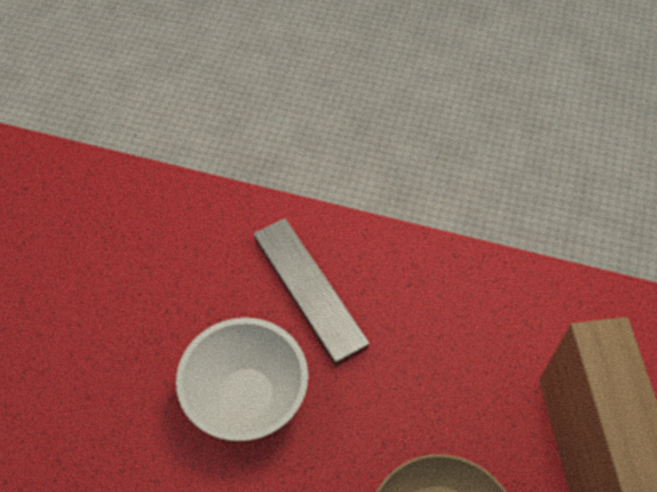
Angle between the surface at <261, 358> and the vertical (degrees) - 42 degrees
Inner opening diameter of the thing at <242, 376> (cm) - 8.7 cm
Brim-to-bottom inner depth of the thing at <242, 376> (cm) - 3.3 cm
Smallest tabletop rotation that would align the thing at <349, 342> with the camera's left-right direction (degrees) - 60 degrees
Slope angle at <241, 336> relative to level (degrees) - 58 degrees
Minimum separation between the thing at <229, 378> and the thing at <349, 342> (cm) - 3.1 cm
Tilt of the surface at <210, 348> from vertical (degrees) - 31 degrees
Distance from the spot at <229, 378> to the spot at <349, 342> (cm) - 9.8 cm
